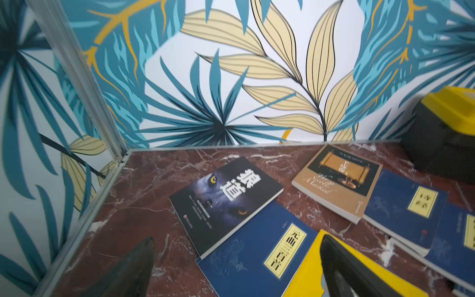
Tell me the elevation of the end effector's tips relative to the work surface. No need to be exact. ~0.22 m
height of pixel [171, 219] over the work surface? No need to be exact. ~0.00 m
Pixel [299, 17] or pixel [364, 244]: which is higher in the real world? pixel [299, 17]
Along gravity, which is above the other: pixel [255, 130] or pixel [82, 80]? pixel [82, 80]
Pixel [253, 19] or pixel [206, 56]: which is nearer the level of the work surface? pixel [206, 56]
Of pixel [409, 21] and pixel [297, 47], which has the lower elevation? pixel [297, 47]
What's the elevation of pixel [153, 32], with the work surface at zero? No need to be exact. ~0.27 m
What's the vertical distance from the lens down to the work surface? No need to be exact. ~0.32 m
